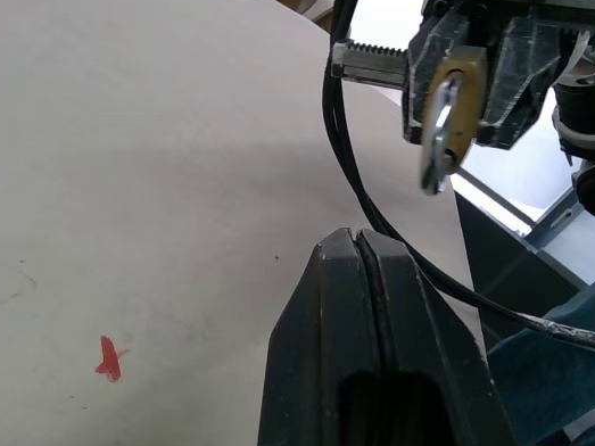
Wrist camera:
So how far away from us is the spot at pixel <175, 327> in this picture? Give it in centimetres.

16.6

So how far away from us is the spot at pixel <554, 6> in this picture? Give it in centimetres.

12.2

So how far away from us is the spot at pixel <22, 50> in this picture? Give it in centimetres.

24.3

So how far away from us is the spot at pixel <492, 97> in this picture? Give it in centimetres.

9.5

